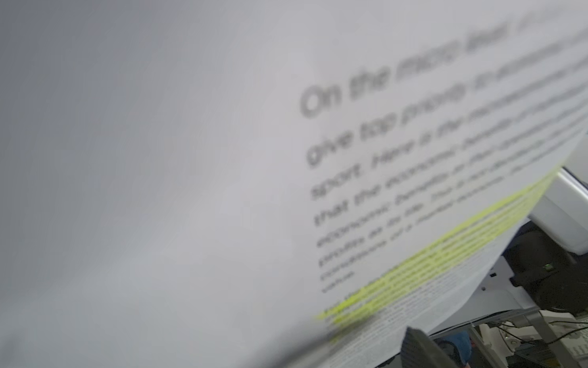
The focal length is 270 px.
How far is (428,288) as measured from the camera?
11.1 cm

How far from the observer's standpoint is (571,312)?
299 mm

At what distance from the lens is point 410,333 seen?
0.082 meters

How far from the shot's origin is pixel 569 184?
0.249 m

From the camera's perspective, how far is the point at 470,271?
0.120 metres

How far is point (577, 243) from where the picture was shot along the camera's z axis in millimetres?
273

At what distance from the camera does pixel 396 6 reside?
1.63 inches

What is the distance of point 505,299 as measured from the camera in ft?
1.138

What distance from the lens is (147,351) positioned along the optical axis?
0.218ft
